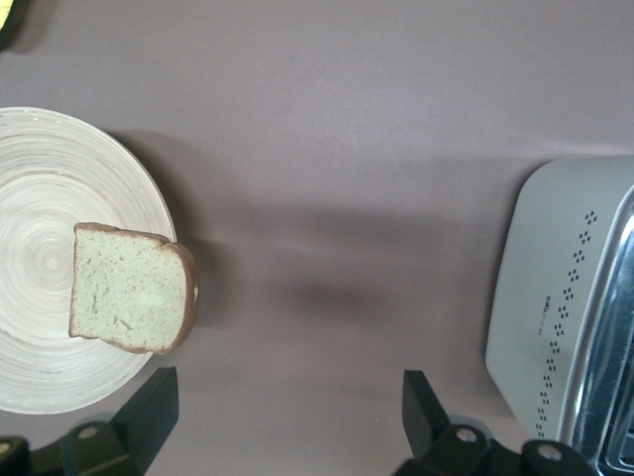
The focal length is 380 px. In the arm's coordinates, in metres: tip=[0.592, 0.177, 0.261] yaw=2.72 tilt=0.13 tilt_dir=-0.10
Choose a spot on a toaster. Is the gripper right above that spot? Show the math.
Toaster: at (555, 298)
Where the gripper would land: (337, 256)
Gap right in the image ≈ 0.166 m
Gap up in the image ≈ -0.001 m
Image right, in the arm's axes = (cos(yaw), sin(yaw)) = (cos(2.72), sin(2.72)) = (-0.912, 0.409)
Image up, in the arm's axes = (-sin(yaw), cos(yaw)) = (-0.409, -0.912)
Move = gap right × image right + gap up × image up = 0.166 × (-0.912, 0.409) + (-0.001) × (-0.409, -0.912) = (-0.151, 0.069) m
Target = tip + move = (0.592, 0.177) + (-0.151, 0.069) = (0.441, 0.246) m
Distance to move = √((-0.151)² + 0.069²) = 0.166 m
Lined up (within 0.02 m)? 0.166 ≥ 0.02, so no
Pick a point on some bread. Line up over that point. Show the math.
Bread: at (128, 290)
Where the gripper would land: (337, 256)
Gap right in the image ≈ -0.222 m
Gap up in the image ≈ -0.032 m
Image right, in the arm's axes = (cos(yaw), sin(yaw)) = (cos(2.72), sin(2.72)) = (-0.912, 0.409)
Image up, in the arm's axes = (-sin(yaw), cos(yaw)) = (-0.409, -0.912)
Move = gap right × image right + gap up × image up = -0.222 × (-0.912, 0.409) + (-0.032) × (-0.409, -0.912) = (0.216, -0.062) m
Target = tip + move = (0.592, 0.177) + (0.216, -0.062) = (0.808, 0.115) m
Distance to move = √(0.216² + (-0.062)²) = 0.225 m
Already lined up (within 0.02 m)? 0.225 ≥ 0.02, so no
